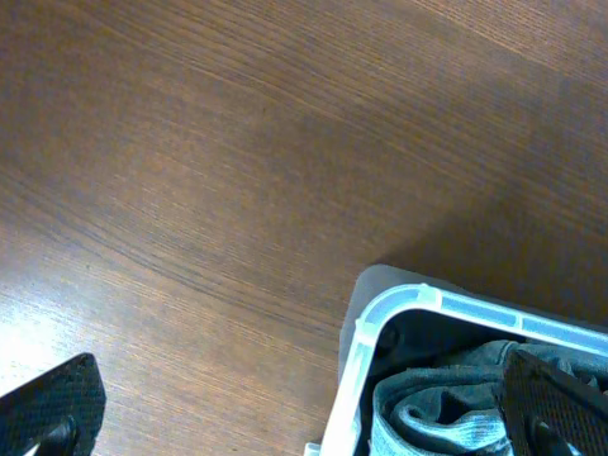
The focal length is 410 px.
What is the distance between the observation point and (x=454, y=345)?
23.3cm

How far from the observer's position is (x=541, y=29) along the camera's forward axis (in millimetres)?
307

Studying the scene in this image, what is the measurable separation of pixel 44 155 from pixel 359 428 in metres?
0.306

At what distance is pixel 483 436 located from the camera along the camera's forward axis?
0.196m

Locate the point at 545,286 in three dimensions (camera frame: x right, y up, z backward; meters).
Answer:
(0.199, -0.049, -0.336)

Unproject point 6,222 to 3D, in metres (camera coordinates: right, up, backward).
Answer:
(-0.241, 0.005, -0.332)

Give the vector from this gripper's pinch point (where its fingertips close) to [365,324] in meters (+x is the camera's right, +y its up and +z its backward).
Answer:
(0.031, -0.014, -0.106)

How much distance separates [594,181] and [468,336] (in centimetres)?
19.1

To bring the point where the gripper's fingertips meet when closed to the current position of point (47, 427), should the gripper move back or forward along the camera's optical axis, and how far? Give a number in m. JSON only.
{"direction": "back", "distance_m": 0.020}

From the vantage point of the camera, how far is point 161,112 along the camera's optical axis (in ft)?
1.046

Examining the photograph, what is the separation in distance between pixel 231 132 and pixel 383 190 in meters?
0.128

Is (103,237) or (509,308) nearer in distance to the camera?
(509,308)

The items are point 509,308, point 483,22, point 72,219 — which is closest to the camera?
point 509,308

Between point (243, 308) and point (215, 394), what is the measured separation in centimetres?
8.2

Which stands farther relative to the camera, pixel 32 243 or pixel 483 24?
pixel 32 243

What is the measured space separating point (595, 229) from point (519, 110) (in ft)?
0.381

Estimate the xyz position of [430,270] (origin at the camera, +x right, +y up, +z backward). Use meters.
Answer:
(0.103, -0.035, -0.335)

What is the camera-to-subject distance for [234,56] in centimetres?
31.2

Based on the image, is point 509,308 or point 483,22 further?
point 483,22

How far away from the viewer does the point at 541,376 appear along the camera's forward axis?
0.080 metres

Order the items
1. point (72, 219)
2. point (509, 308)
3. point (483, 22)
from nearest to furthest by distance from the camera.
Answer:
point (509, 308) < point (483, 22) < point (72, 219)

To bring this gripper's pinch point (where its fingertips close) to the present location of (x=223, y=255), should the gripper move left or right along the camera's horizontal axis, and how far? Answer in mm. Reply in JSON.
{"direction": "left", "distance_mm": 65}

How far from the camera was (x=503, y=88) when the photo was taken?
1.030 feet

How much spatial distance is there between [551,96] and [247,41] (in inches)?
9.35

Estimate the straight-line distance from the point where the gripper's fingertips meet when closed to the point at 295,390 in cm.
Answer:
27.7

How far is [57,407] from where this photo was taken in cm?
7.8

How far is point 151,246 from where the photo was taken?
334 mm
